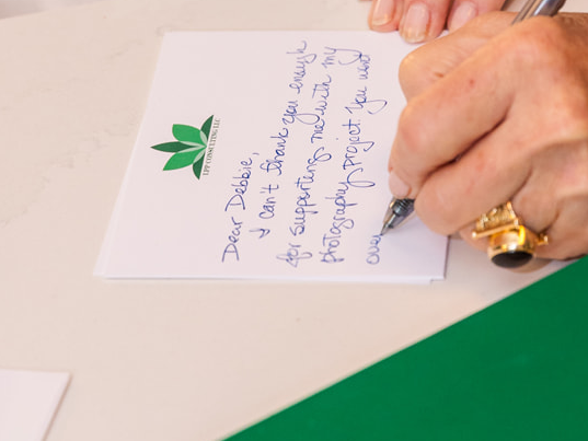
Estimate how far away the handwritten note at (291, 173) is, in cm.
77.2
